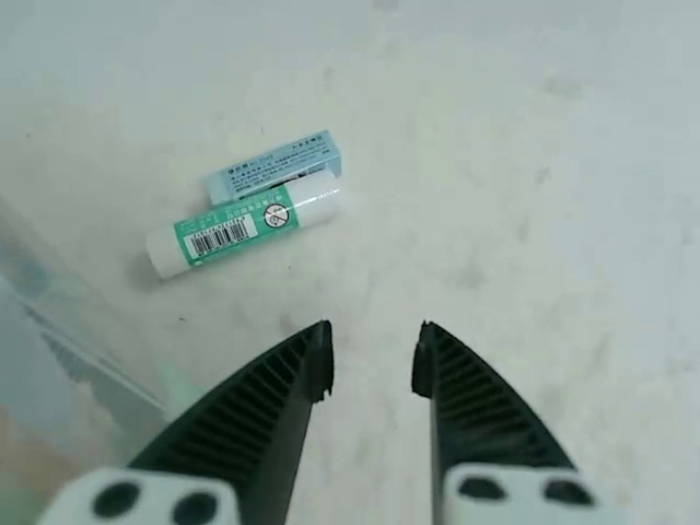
What distance is the spot at pixel <299, 396> from the camera at? 11.2cm
Next, the distance between the spot at pixel <513, 199> and the spot at pixel <307, 301>. 11.1cm
Tell me which of the spot at pixel <245, 372> and the spot at pixel <386, 488> is more distant from the lens. the spot at pixel <386, 488>
Depth check: is the spot at pixel <307, 301> in front of the spot at pixel <144, 91> from the camera's point of view? Yes or no? yes
